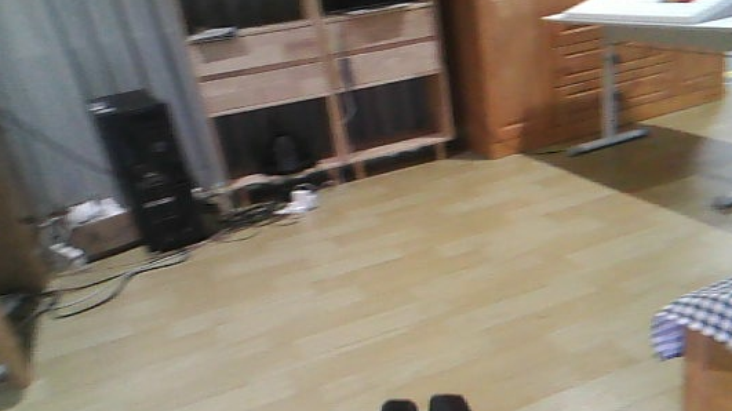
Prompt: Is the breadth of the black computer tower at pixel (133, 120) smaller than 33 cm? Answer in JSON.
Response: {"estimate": true}

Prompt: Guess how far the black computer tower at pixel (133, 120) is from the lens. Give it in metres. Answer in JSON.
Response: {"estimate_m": 2.644}

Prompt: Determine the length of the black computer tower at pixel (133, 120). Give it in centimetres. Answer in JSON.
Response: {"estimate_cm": 68.9}

